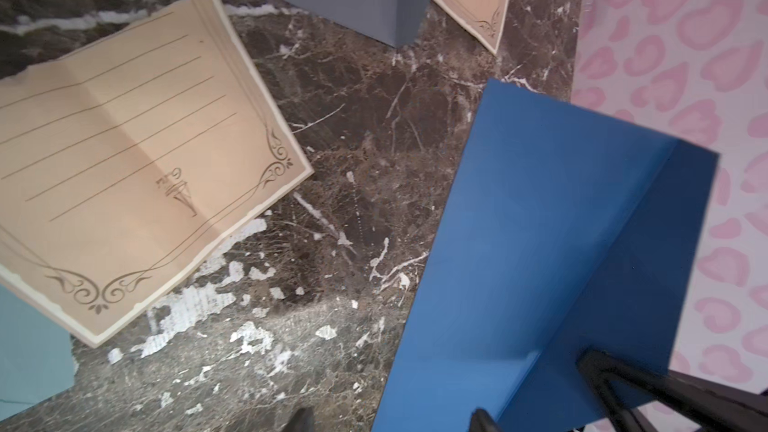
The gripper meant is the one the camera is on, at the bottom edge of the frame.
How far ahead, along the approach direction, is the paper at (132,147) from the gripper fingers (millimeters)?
Approximately 136 millimeters.

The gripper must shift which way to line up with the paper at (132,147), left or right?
left

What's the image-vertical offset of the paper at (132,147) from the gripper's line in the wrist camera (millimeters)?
56 millimeters up in the tool frame.

